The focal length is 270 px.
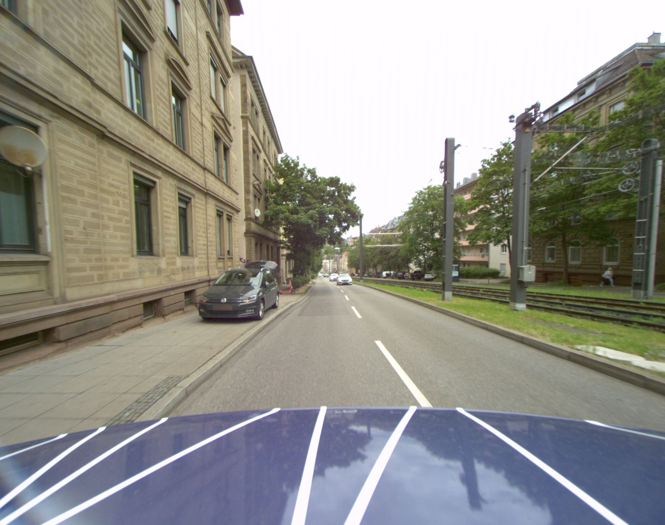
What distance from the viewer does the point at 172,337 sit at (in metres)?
6.33

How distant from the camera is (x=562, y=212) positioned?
21.2m

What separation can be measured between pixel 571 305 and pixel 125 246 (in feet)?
54.2

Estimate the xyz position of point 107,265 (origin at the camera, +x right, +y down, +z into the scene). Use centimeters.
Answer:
(-499, 7, 569)

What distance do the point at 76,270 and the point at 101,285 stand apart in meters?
0.72

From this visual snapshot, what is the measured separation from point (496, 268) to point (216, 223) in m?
39.5

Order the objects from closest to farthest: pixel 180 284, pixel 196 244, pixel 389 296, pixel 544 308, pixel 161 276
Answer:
pixel 161 276
pixel 180 284
pixel 196 244
pixel 544 308
pixel 389 296

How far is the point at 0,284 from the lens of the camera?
374 cm

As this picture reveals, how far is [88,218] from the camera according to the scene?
5.19 metres

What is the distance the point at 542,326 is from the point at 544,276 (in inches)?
1074

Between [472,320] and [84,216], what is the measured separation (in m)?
9.80

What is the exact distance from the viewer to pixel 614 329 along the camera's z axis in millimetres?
7060

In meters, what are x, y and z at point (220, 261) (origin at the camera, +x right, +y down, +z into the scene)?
(-5.39, -0.02, 12.53)

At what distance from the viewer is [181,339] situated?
20.1 ft

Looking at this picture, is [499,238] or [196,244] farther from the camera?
[499,238]

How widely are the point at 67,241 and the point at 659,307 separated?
1773cm

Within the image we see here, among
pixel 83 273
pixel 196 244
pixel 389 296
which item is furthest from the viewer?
pixel 389 296

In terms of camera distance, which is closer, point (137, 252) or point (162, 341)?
point (162, 341)

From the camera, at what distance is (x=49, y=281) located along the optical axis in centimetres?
439

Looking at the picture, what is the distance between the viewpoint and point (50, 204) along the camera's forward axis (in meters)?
4.44

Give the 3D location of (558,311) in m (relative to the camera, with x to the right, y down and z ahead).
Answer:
(8.49, 1.87, 10.22)

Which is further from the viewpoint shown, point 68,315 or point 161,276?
point 161,276

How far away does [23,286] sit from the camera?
4.04 meters
